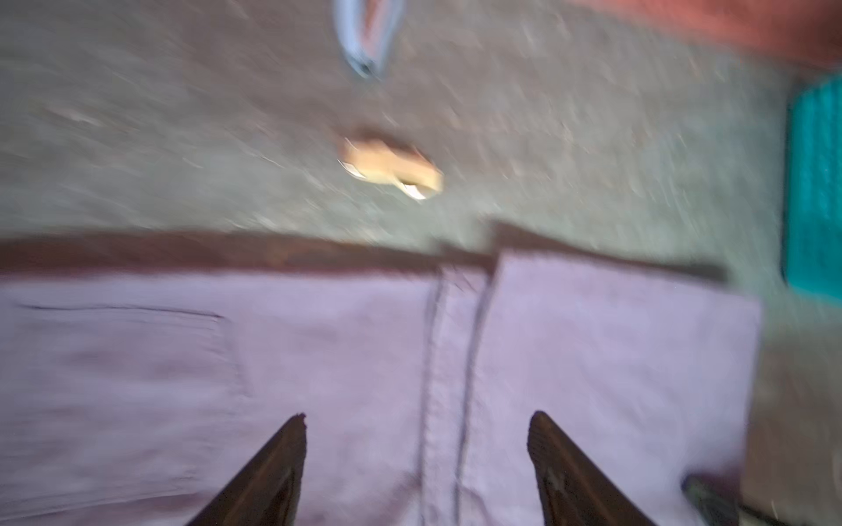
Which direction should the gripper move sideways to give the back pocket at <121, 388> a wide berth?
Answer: right
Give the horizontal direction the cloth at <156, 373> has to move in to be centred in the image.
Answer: right
